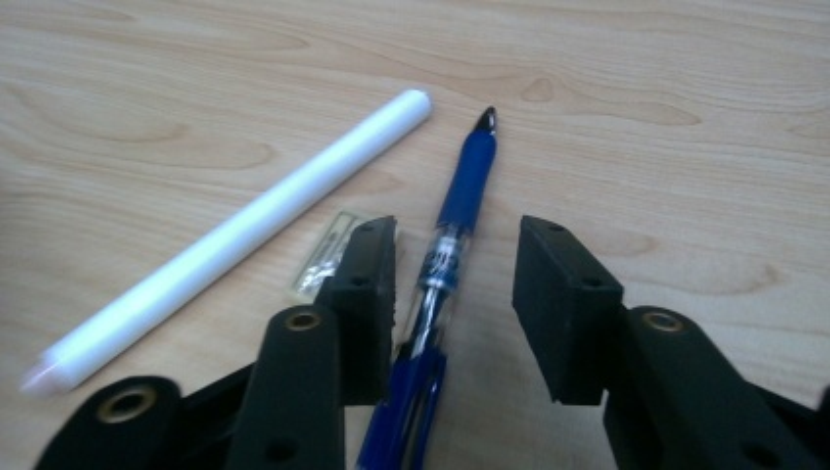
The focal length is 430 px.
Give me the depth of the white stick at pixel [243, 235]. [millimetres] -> 131 mm.
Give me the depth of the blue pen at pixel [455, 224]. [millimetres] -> 128 mm.
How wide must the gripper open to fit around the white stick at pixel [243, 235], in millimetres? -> 13 mm.
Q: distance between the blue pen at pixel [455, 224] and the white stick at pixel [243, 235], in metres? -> 0.065 m.
